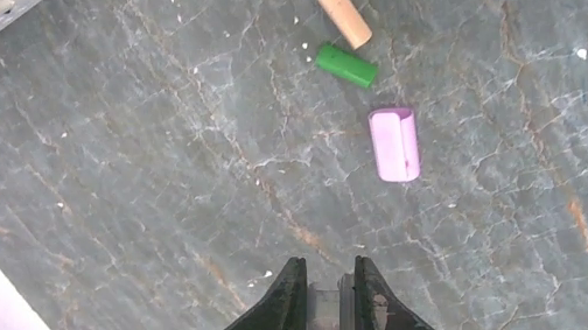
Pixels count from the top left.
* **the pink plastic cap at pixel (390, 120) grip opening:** 22mm.
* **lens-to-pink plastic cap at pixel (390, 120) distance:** 254mm.
